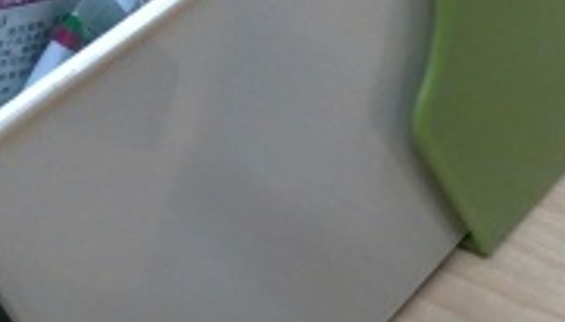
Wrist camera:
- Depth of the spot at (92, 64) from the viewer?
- approx. 3.1 inches
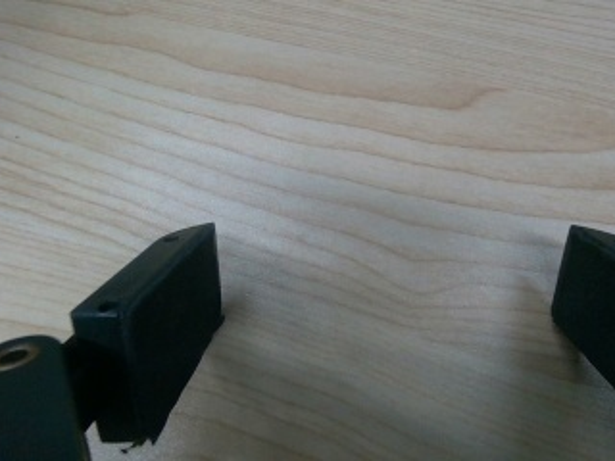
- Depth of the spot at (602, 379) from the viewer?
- approx. 3.4 inches
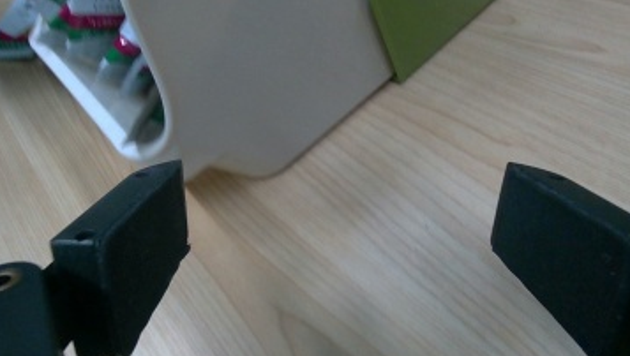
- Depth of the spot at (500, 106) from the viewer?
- approx. 7.8 inches
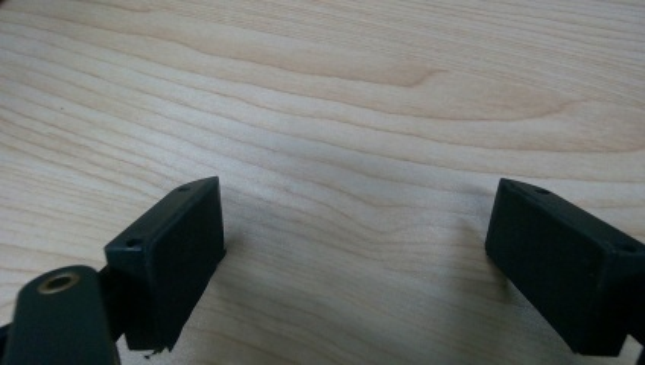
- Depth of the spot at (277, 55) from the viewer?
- approx. 5.5 inches
